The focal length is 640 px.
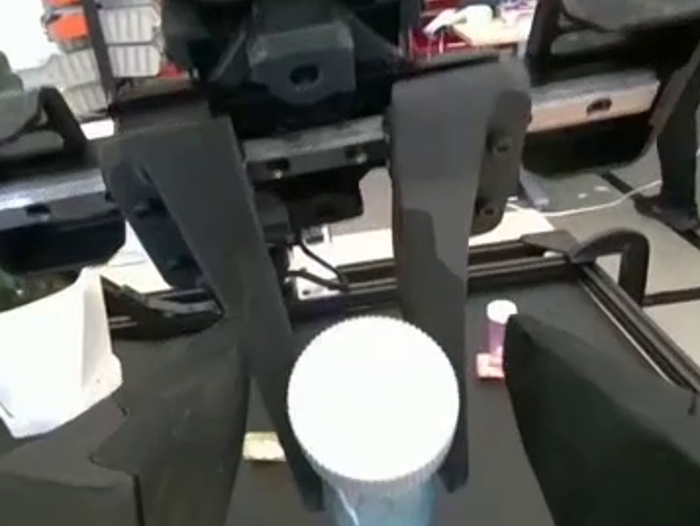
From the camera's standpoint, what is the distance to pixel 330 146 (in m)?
0.157

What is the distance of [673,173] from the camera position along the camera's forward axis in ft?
8.186

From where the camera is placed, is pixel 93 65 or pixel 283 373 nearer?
pixel 283 373

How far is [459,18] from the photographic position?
264.5 centimetres

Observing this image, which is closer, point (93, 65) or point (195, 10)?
point (195, 10)

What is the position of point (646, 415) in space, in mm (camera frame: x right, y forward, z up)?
(32, 72, -16)

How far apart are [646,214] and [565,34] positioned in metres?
2.788

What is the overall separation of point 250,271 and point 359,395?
0.137 feet

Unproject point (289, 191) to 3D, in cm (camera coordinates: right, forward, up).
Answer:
(-1.7, 17.6, 2.0)

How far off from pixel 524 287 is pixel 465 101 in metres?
0.645

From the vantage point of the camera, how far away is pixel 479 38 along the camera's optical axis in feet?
8.205

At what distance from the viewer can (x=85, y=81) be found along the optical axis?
2.494 meters

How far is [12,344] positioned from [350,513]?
0.515 meters

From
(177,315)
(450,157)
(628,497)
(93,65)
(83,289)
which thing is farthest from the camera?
(93,65)

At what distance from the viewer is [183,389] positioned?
0.247 ft

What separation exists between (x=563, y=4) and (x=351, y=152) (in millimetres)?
60

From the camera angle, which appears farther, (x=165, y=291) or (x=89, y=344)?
(x=165, y=291)

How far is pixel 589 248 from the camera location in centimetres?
75.3

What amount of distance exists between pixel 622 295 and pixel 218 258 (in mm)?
645

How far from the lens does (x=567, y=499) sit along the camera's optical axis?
88mm

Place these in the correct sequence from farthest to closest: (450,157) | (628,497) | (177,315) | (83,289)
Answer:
(177,315) → (83,289) → (450,157) → (628,497)

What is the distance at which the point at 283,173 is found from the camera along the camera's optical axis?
162mm

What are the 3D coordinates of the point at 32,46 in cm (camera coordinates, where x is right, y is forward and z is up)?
(-242.6, 461.5, 165.2)
